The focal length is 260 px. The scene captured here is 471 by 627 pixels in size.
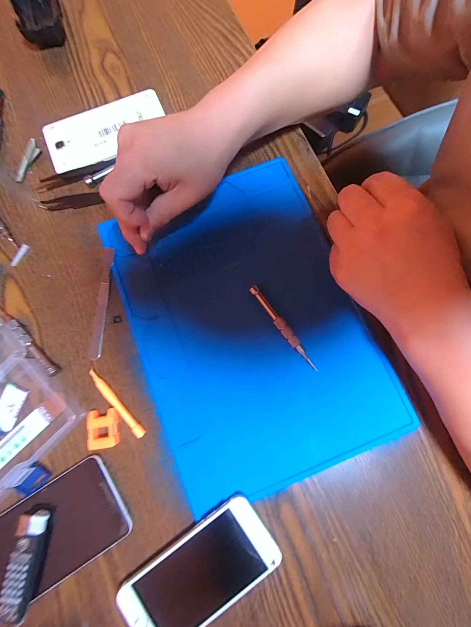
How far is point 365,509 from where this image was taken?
0.794 feet

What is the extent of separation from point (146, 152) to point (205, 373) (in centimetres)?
20.1

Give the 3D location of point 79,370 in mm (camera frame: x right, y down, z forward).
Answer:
(-160, 58, 269)

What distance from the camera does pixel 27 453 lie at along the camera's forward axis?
251 millimetres

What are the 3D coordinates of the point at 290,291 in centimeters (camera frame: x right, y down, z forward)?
(5.8, -2.3, 28.1)

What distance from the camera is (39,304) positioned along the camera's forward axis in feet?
0.930

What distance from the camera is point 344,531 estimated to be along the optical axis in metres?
0.239

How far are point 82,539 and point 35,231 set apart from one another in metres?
0.318

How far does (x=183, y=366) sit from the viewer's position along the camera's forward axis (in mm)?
269

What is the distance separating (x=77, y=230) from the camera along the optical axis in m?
0.298

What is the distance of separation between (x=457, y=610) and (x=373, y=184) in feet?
1.213

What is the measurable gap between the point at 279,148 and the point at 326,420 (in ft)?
1.016

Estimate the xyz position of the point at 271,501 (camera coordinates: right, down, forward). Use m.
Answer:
(0.033, 0.173, 0.241)

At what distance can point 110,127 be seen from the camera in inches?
12.36

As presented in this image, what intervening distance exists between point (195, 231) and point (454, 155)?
24.0 centimetres

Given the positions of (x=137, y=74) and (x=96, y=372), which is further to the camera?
(x=137, y=74)

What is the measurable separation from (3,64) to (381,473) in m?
0.661

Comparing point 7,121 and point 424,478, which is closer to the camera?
point 424,478

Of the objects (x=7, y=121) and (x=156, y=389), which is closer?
(x=156, y=389)

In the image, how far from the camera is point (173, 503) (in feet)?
0.797

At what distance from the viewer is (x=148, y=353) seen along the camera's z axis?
272 mm
